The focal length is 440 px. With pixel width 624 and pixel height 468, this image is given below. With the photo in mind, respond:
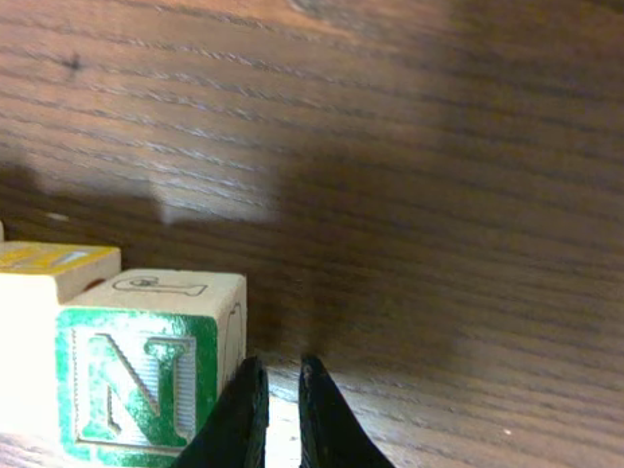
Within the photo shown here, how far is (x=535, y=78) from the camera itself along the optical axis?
94 mm

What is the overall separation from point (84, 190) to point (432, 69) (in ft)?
0.272

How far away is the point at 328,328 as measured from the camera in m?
0.102

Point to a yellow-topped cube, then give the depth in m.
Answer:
(2, 309), 0.074 m

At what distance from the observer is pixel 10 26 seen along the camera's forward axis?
9.4cm

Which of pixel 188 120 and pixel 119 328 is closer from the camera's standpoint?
pixel 119 328

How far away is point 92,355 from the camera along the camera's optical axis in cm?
7.3

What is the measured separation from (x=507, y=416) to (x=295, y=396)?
0.049m

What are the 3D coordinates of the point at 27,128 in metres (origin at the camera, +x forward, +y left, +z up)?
(0.097, 0.067, 0.025)

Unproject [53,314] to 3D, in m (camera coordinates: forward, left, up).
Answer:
(0.074, 0.047, -0.014)

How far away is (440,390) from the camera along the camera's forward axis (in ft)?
0.340

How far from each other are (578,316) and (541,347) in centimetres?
1.0

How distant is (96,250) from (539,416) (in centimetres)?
10.8

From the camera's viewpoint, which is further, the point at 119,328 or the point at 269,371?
the point at 269,371

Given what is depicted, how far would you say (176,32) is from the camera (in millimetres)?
94

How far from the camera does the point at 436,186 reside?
9.8 cm

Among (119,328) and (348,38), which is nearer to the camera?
(119,328)

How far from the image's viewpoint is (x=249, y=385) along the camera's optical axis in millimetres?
77
